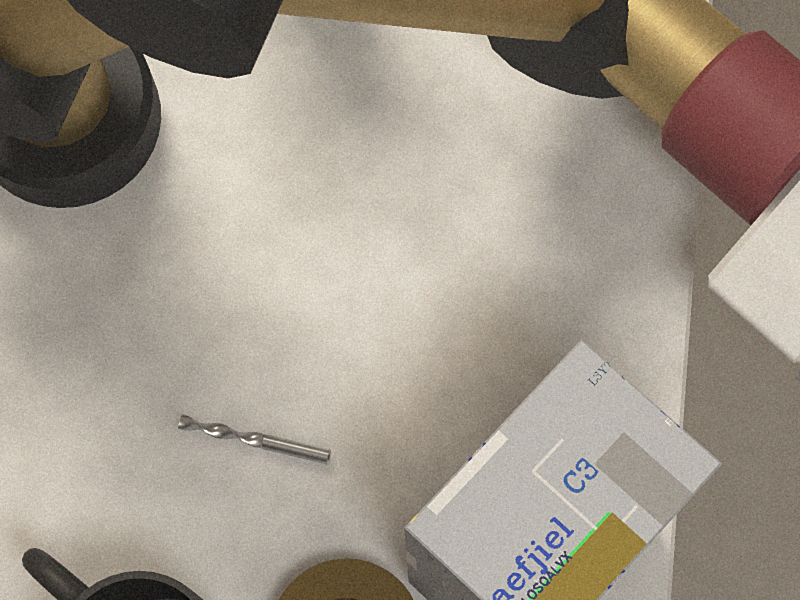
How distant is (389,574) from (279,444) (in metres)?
0.08

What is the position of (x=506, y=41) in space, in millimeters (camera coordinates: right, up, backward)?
(46, 112, -764)

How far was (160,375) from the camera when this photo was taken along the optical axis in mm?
809

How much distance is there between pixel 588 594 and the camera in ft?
1.99

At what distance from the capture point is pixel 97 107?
79.3 cm

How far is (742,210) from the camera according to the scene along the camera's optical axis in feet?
2.39

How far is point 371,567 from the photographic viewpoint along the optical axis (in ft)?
2.51

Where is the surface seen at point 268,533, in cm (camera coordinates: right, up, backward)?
(-5.9, -10.4, -78.9)

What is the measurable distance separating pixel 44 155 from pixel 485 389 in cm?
22.7

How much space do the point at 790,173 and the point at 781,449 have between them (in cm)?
90.7

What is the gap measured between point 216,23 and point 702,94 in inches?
9.99

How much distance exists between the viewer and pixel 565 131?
83.8cm

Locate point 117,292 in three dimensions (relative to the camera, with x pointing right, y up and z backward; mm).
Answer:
(-131, 3, -820)

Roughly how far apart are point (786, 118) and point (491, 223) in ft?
0.55

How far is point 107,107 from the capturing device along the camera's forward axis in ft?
2.65

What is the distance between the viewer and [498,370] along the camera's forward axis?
80.8 cm

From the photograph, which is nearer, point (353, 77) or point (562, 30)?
point (562, 30)

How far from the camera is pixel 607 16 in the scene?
0.73 m

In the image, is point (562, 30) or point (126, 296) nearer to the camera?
point (562, 30)

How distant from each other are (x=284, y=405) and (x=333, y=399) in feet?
0.07
